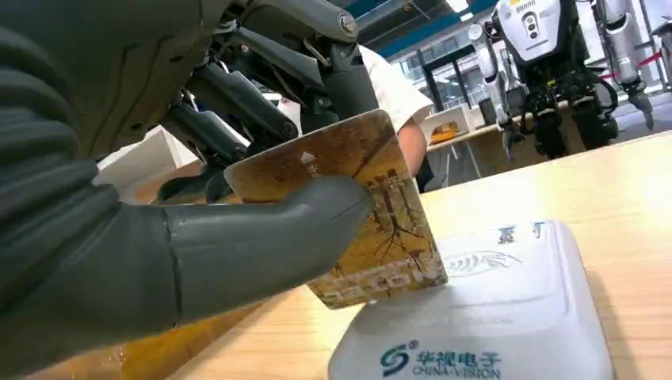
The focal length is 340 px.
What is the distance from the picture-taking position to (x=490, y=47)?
1745mm
